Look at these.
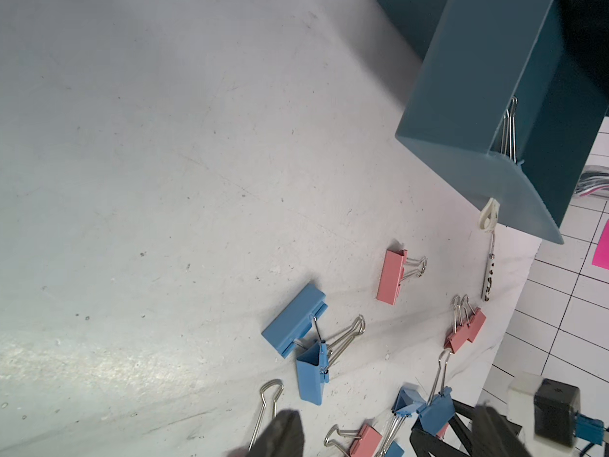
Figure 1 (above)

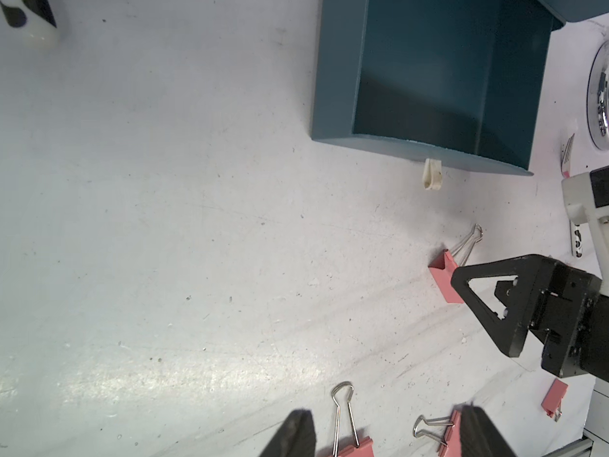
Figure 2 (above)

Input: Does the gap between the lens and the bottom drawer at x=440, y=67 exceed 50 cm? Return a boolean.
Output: false
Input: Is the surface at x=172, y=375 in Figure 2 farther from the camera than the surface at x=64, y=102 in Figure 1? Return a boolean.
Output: true
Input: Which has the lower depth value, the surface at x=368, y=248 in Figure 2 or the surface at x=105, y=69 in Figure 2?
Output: surface at x=105, y=69 in Figure 2
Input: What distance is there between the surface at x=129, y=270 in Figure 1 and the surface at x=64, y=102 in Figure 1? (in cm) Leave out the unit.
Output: 7.8
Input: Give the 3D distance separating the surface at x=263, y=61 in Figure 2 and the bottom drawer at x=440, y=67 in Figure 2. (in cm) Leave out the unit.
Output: 15.5
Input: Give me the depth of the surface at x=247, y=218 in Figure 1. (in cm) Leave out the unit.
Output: 22.9
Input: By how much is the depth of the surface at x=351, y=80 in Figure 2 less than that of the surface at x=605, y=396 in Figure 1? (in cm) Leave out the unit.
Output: 38.0
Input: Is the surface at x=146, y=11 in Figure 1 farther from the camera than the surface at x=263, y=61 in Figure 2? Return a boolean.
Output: false
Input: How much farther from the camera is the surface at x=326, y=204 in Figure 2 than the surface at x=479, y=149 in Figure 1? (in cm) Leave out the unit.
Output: 11.3
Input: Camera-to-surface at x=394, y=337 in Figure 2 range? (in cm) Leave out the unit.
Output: 29.6
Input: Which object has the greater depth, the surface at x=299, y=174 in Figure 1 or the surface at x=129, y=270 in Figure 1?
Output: surface at x=299, y=174 in Figure 1
